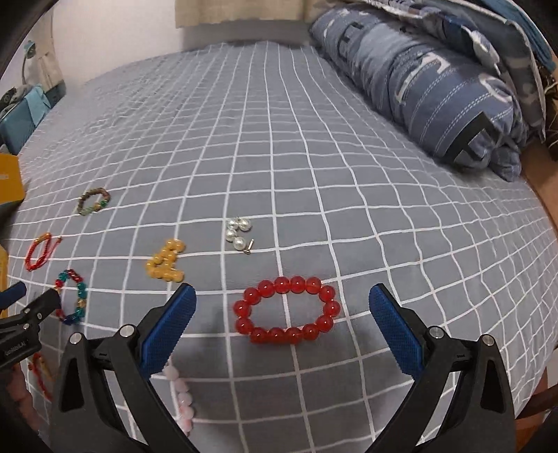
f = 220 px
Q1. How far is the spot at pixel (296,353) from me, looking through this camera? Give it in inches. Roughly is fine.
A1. 6 in

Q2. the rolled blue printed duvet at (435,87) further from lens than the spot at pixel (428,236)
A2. yes

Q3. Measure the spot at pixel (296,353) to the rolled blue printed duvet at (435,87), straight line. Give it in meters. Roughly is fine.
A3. 0.43 m

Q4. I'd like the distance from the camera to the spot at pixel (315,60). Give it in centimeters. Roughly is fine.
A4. 63 cm

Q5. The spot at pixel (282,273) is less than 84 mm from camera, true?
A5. no

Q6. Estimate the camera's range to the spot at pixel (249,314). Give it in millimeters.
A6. 157 mm

